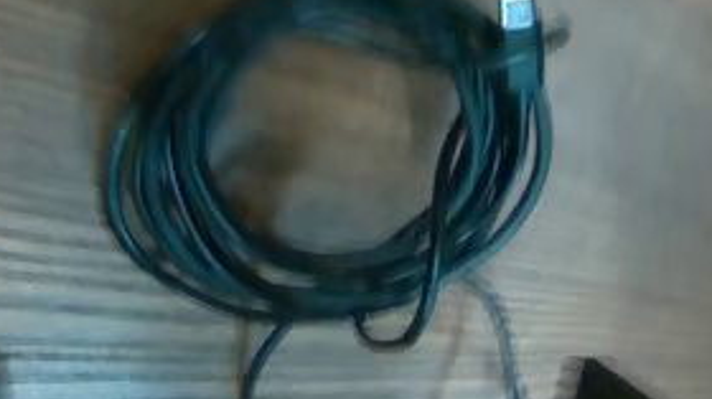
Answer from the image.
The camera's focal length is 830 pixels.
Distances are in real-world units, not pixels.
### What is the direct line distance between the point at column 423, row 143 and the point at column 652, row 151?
14.3 centimetres

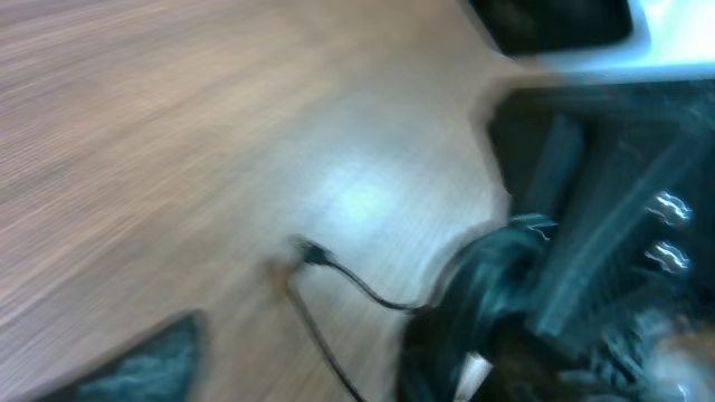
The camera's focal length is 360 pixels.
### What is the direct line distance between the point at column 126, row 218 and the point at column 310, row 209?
11.9 centimetres

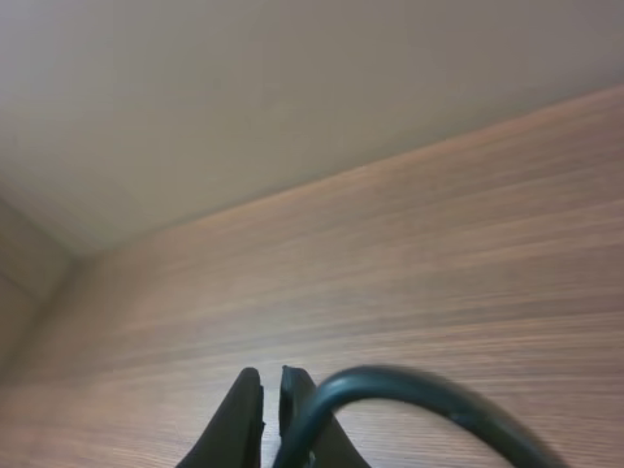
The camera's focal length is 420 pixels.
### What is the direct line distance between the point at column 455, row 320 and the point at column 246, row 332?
20.6 centimetres

